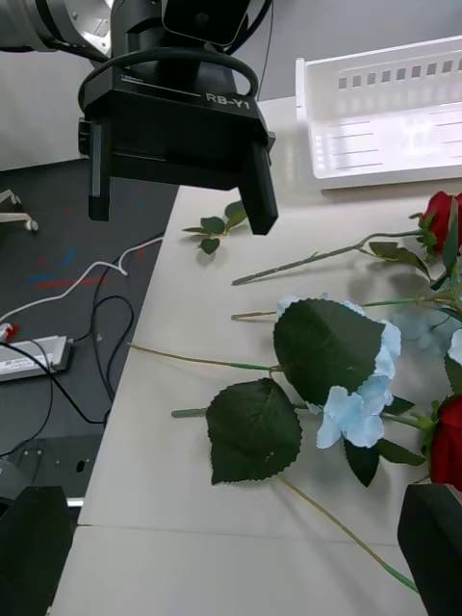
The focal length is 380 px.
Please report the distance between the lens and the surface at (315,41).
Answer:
Estimated at 202.7 centimetres.
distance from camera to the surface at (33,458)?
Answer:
Approximately 101.6 centimetres.
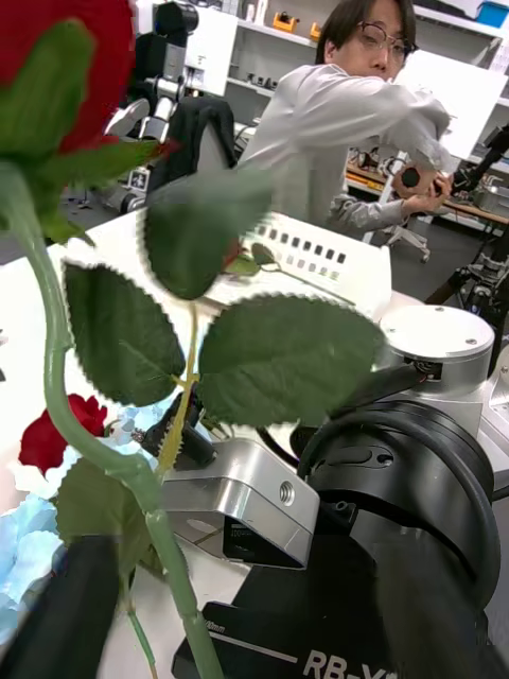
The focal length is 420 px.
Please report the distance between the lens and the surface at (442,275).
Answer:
Estimated at 335.2 centimetres.
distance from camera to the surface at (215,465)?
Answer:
Approximately 11.8 centimetres.
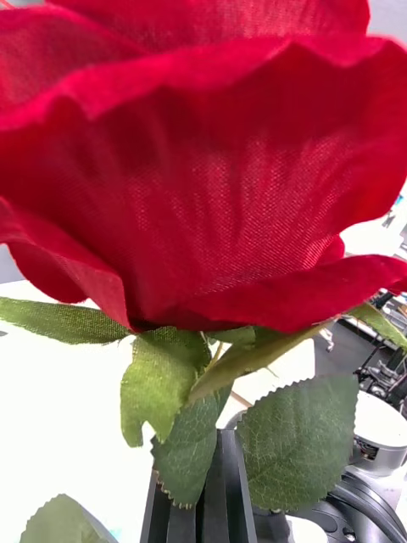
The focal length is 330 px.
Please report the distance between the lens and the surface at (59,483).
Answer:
Estimated at 35.8 centimetres.
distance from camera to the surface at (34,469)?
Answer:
Approximately 35.8 centimetres.
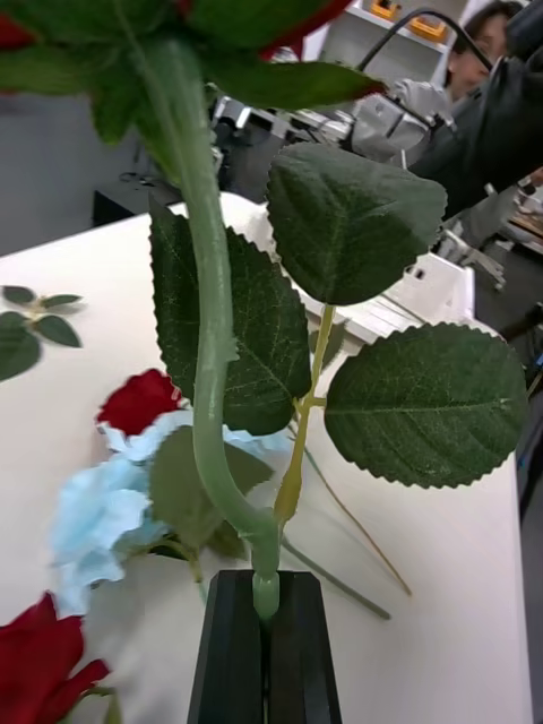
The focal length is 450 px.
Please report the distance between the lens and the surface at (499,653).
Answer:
Estimated at 38.6 centimetres.
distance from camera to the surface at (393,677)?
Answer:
Approximately 34.1 centimetres.
